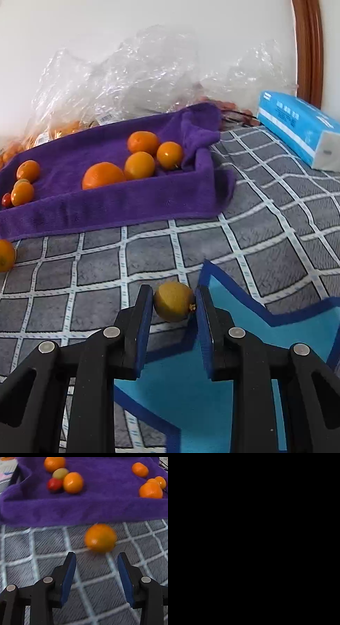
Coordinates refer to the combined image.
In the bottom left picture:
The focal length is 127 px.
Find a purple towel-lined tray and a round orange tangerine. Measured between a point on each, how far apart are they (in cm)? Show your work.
Purple towel-lined tray: pixel (94, 507), depth ≈ 15.0 cm
Round orange tangerine: pixel (100, 538), depth ≈ 12.8 cm
Gap in the image plane ≈ 3.4 cm
Depth gap = 15.0 - 12.8 = 2.2 cm
Straight-line distance = √(gap in the image plane² + depth gap²) = √(3.4² + 2.2²) = 4.0 cm
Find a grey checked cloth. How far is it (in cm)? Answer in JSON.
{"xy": [26, 545], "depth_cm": 12.8}
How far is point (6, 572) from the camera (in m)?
0.103
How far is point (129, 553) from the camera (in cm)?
15.3
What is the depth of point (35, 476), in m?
0.197
